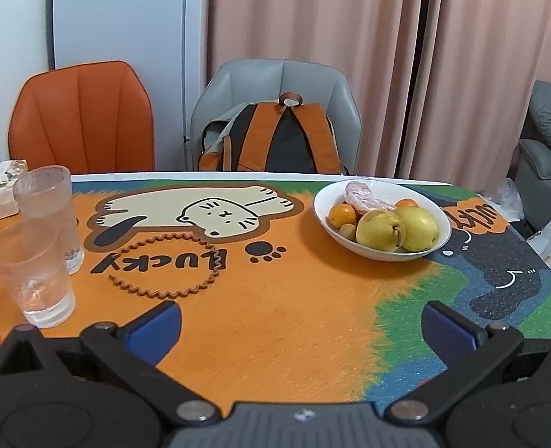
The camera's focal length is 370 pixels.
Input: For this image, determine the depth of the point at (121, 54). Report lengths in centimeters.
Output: The point at (121, 54) lies at roughly 106.0 cm from the camera.
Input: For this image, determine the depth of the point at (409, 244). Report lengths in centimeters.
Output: The point at (409, 244) lies at roughly 47.3 cm from the camera.
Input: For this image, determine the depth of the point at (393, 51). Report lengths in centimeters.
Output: The point at (393, 51) lies at roughly 154.0 cm from the camera.
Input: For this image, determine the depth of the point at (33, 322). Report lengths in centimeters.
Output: The point at (33, 322) lies at roughly 33.9 cm from the camera.
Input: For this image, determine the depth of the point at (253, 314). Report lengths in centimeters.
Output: The point at (253, 314) lies at roughly 39.8 cm from the camera.
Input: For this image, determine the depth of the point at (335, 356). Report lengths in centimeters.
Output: The point at (335, 356) lies at roughly 35.2 cm from the camera.
